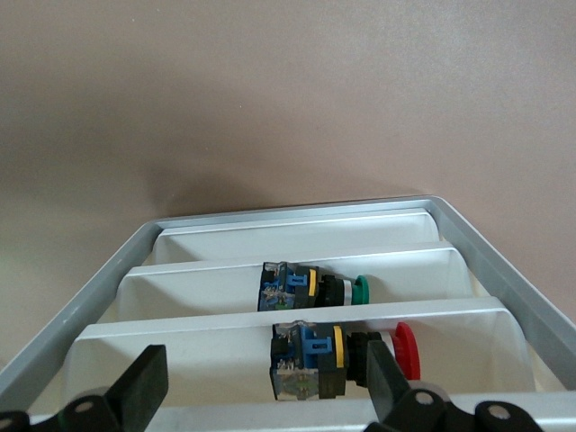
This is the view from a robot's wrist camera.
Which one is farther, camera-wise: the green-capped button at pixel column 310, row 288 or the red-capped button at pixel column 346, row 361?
The green-capped button.
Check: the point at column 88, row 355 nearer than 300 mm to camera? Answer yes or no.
Yes.
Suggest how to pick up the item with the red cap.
Grip its body gently, avoiding the cap.
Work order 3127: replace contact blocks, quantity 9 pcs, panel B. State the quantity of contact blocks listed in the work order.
The work order lists 9 pcs of contact blocks.
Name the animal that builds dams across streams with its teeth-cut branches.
The beaver.
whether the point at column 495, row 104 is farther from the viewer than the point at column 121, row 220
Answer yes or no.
No.
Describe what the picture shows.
A gray-rimmed container with white compartments holds two push-button switch parts, one with a green cap and one with a red cap, with black gripper fingers at the bottom edge.
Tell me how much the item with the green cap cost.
Can't tell from the photo.
